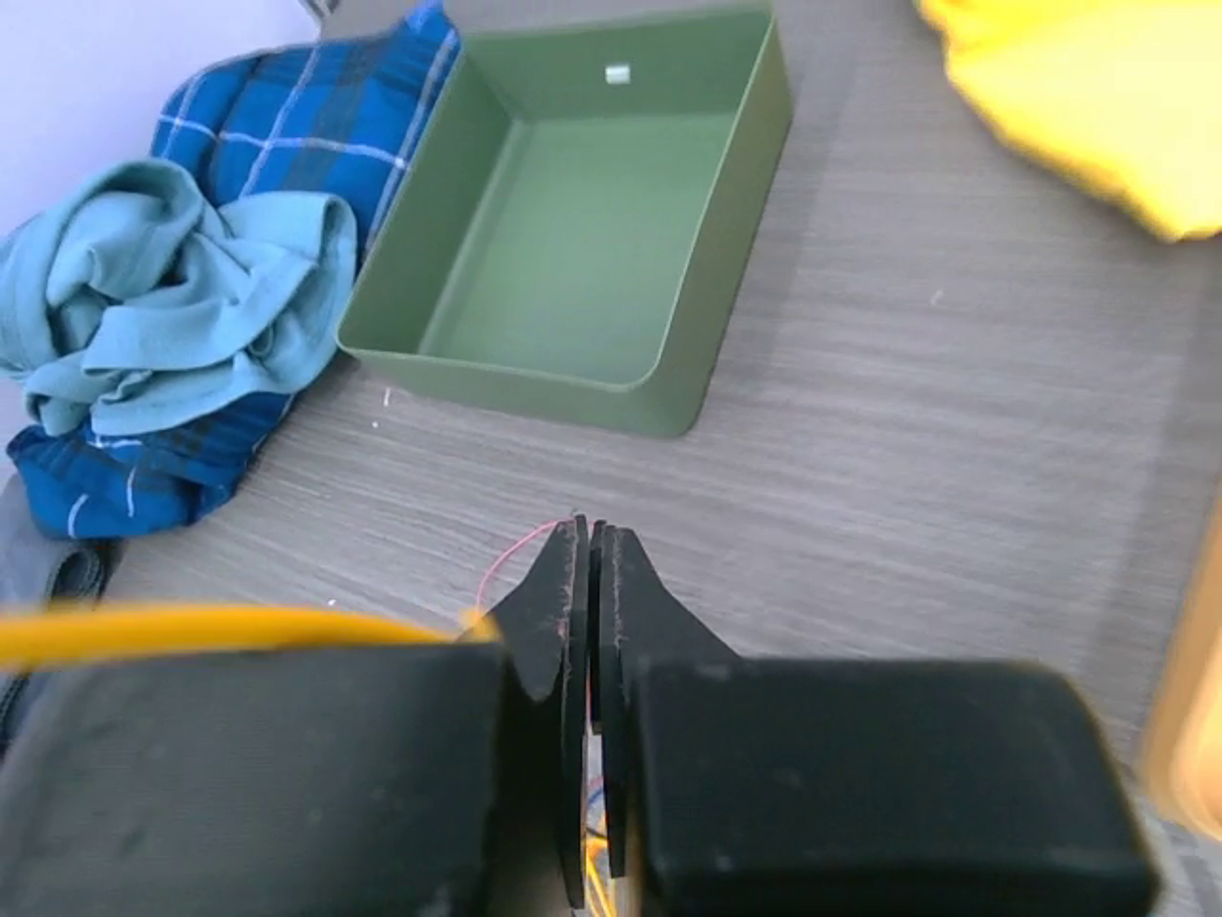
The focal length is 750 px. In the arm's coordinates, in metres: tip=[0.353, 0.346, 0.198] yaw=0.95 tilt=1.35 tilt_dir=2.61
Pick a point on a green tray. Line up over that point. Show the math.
Green tray: at (554, 272)
Where the gripper would land: (781, 685)
Gap right in the picture ~ -0.101 m
Gap up in the picture ~ 0.225 m
Picture right, in the arm's axes = (cos(yaw), sin(yaw)) = (cos(0.95), sin(0.95)) = (0.582, 0.813)
Picture up, in the arm's axes = (-sin(yaw), cos(yaw)) = (-0.813, 0.582)
Move = gap right * picture right + gap up * picture up = -0.101 * (0.582, 0.813) + 0.225 * (-0.813, 0.582) = (-0.242, 0.049) m
New position = tip + move = (0.353, 0.346) + (-0.242, 0.049) = (0.111, 0.395) m
Length of the move = sqrt((-0.242)**2 + 0.049**2) = 0.247 m
Lined up already (within 0.02 m)? 0.247 >= 0.02, so no
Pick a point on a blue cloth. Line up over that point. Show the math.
Blue cloth: at (155, 306)
Where the gripper would land: (781, 685)
Gap right in the picture ~ -0.308 m
Gap up in the picture ~ 0.207 m
Picture right, in the arm's axes = (cos(yaw), sin(yaw)) = (cos(0.95), sin(0.95)) = (0.582, 0.813)
Picture up, in the arm's axes = (-sin(yaw), cos(yaw)) = (-0.813, 0.582)
Move = gap right * picture right + gap up * picture up = -0.308 * (0.582, 0.813) + 0.207 * (-0.813, 0.582) = (-0.348, -0.130) m
New position = tip + move = (0.353, 0.346) + (-0.348, -0.130) = (0.005, 0.216) m
Length of the move = sqrt((-0.348)**2 + (-0.130)**2) = 0.371 m
Lined up already (within 0.02 m)? 0.371 >= 0.02, so no
